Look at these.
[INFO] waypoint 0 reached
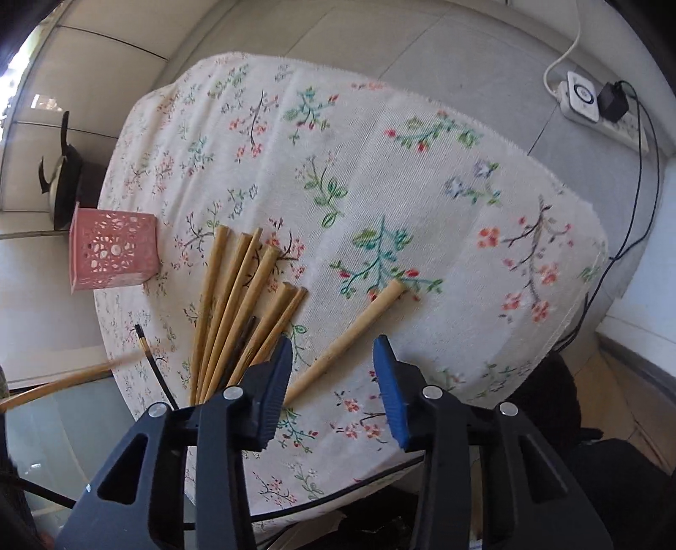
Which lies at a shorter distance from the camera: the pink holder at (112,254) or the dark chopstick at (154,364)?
the pink holder
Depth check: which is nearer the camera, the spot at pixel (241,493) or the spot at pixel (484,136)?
the spot at pixel (241,493)
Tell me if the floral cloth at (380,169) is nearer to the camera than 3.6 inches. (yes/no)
no
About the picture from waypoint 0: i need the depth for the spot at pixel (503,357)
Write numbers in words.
four inches
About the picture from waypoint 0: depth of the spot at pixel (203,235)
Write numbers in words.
eight inches
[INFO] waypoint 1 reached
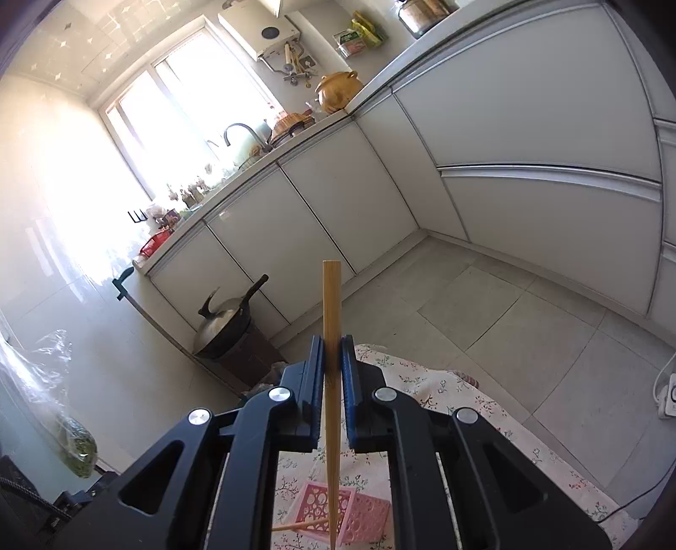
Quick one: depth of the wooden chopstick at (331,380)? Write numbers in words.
four inches
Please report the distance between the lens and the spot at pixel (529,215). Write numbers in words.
twenty-one inches
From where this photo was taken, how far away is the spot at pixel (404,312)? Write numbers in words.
thirty-nine inches
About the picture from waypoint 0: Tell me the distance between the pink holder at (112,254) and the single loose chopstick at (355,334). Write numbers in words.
nine inches
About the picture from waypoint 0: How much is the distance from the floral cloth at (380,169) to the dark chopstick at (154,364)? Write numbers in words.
thirteen inches
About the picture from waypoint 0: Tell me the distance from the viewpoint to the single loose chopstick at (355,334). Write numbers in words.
five inches
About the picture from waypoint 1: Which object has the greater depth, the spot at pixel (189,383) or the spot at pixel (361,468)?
the spot at pixel (189,383)
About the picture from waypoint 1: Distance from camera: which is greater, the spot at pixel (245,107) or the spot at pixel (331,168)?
the spot at pixel (245,107)
